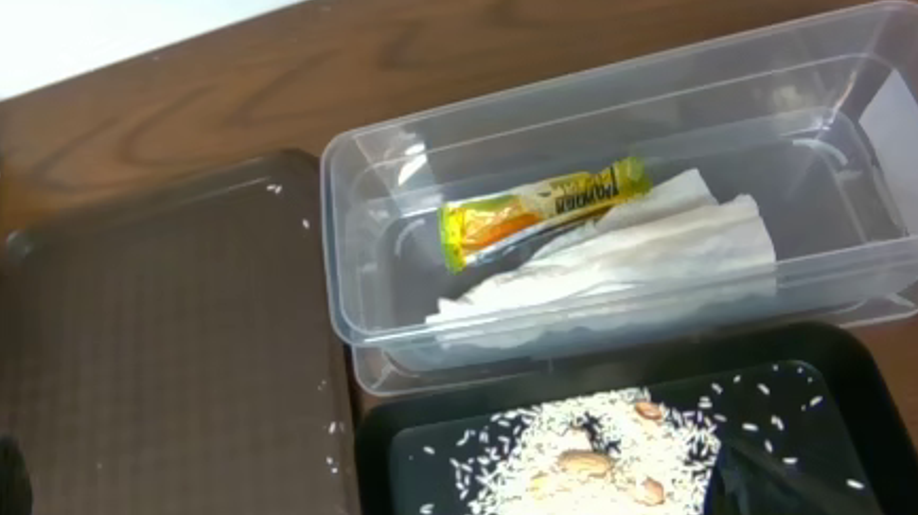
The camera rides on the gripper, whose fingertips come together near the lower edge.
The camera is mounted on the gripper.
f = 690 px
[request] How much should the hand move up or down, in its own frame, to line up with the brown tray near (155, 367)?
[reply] 8.3 inches down
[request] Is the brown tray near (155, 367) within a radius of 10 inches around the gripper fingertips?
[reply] nope
